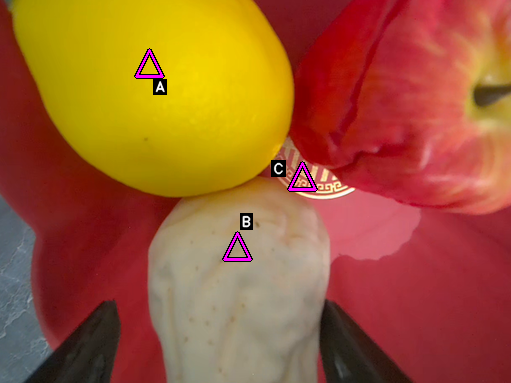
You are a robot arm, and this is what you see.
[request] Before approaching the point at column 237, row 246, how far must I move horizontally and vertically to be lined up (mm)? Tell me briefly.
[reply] Roughly 6 mm to the right and 33 mm up.
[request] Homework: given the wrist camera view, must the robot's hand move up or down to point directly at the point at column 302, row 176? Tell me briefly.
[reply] Should be up.
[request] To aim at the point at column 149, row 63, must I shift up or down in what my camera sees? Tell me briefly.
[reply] Up, in the camera frame.
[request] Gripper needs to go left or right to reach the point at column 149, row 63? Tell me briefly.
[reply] Left, no doubt.
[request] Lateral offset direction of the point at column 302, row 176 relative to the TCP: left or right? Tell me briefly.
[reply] Confirmed: right.
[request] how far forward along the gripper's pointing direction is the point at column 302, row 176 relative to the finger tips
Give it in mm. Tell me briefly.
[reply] About 56 mm, forward only.
